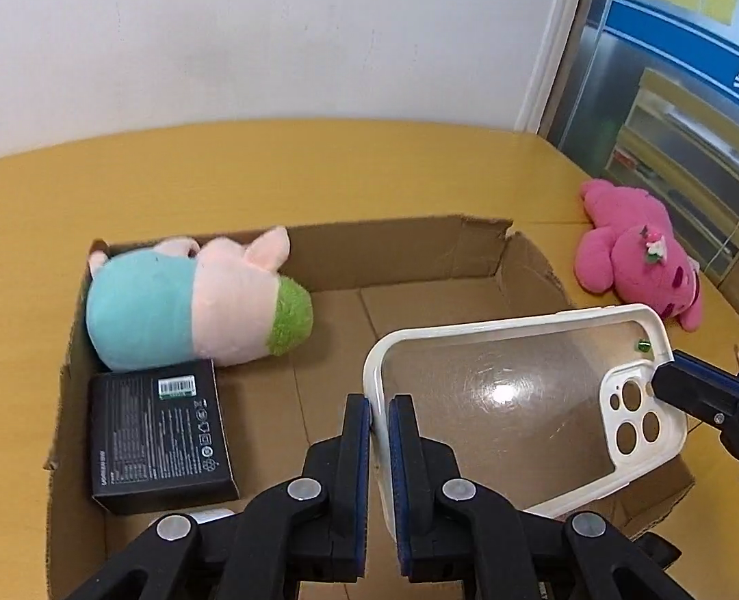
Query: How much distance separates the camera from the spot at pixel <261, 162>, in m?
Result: Its depth is about 0.635 m.
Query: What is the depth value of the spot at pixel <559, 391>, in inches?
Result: Around 6.1 in.
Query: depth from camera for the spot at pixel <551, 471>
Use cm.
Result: The spot at pixel <551, 471> sits about 14.1 cm away.
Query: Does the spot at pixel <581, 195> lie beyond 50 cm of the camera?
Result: Yep.
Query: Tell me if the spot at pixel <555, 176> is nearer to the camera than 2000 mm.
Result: Yep.
